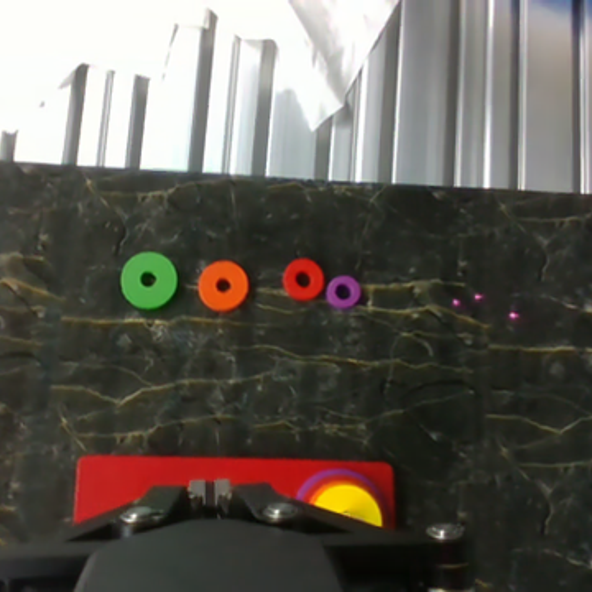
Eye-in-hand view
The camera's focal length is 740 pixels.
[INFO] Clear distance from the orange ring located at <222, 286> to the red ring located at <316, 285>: 2.0cm
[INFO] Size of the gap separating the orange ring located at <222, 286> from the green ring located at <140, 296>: 1.2cm
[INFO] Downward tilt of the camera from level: 79°
